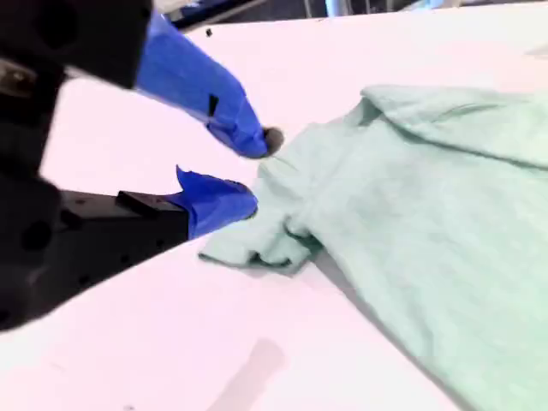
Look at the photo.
distance to pixel (93, 330) minus distance to pixel (121, 370): 0.027 m
pixel (157, 369) distance from viewpoint: 0.163 m
straight-line distance pixel (157, 369) to pixel (93, 330): 0.055 m
